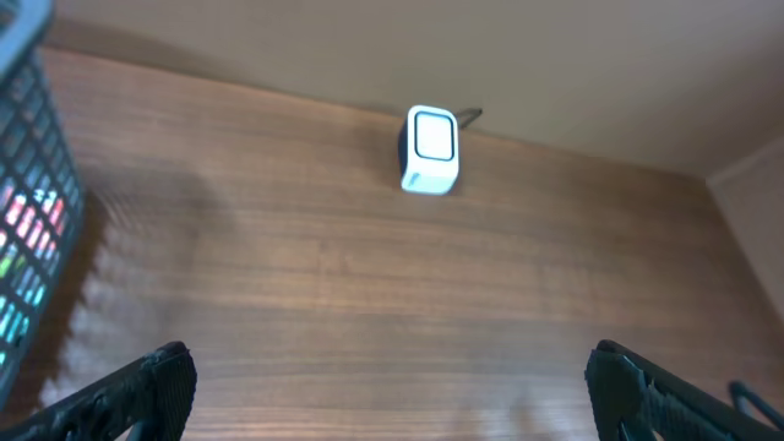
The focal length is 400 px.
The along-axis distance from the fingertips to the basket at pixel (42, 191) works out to 10.7 in.
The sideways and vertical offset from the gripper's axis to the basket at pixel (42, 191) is 13.0 in left and 2.6 in down.
